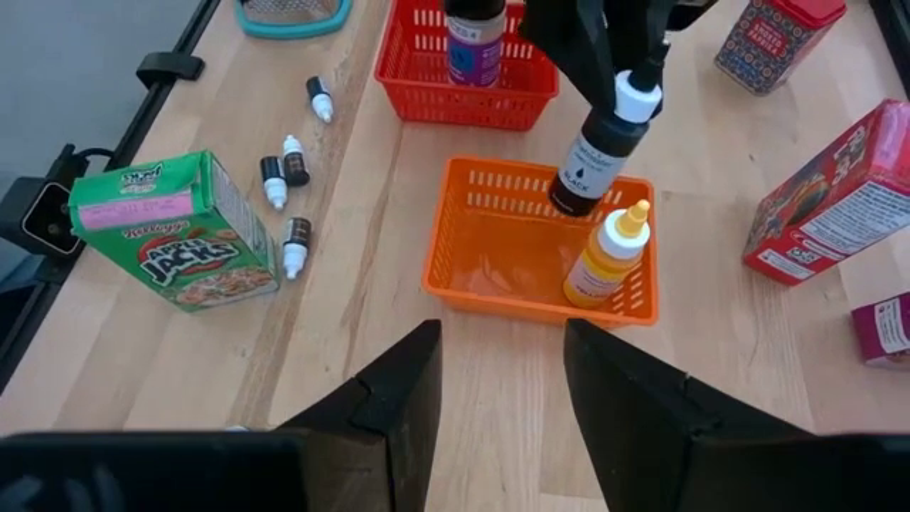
**move needed by the fingertips to reach the small dark bottle at column 597, row 142, gripper frame**
right: 69 millimetres / up: 26 millimetres / forward: 172 millimetres

**Measured only along the gripper's pointing direction, how far away from the fingertips is the yellow-orange bottle at column 610, row 256?**
roughly 163 millimetres

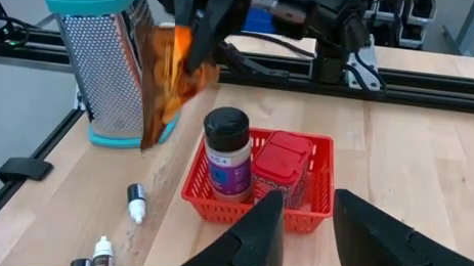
**Measured only along the gripper's pointing direction, how far away from the fingertips is the spice jar at column 226, row 149?**
roughly 192 millimetres

